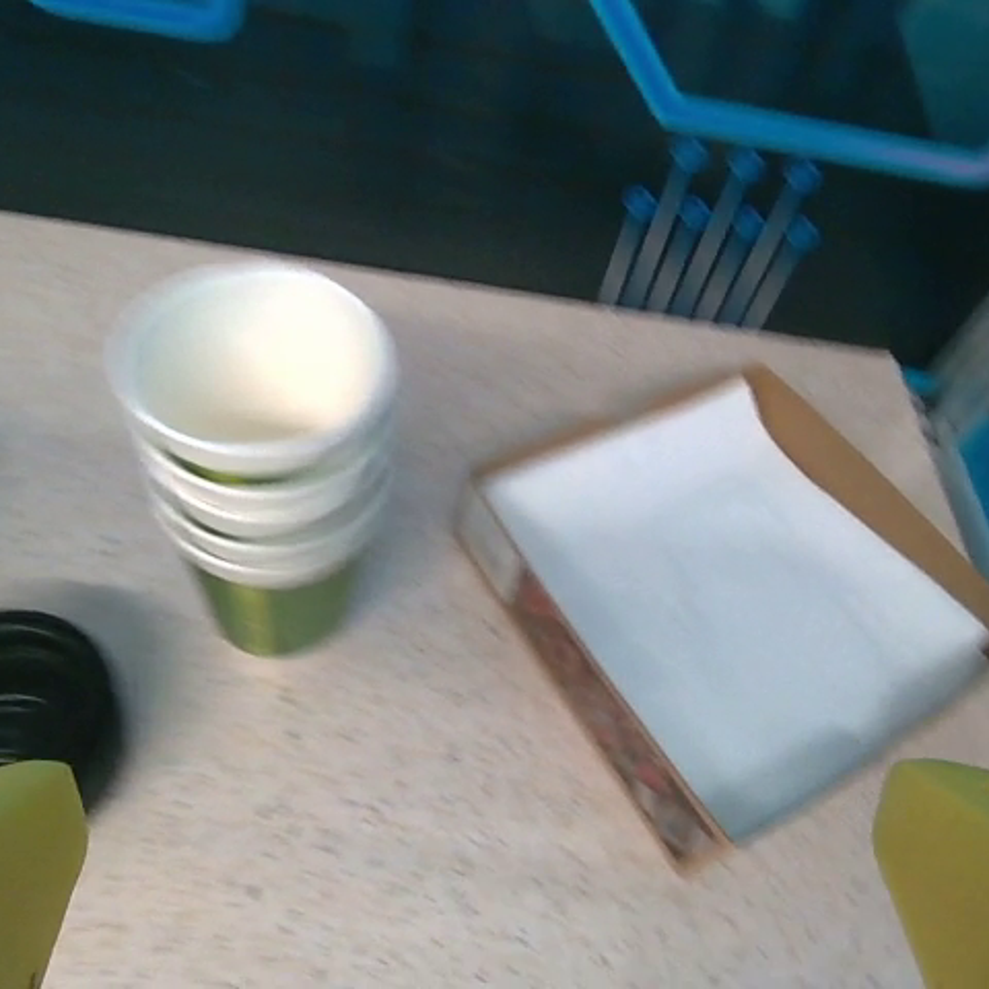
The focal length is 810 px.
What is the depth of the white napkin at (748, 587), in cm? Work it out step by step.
Real size ~ 21.1 cm
Edges: (630, 425), (870, 755)
Size in the image = sqrt((870 - 630)**2 + (755 - 425)**2) = 408 px
Distance = focal length * real size / size in the image = 810 * 21.1 / 408 = 41.9 cm
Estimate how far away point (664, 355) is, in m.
0.57
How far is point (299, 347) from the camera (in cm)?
29.0
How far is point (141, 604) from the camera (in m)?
0.40
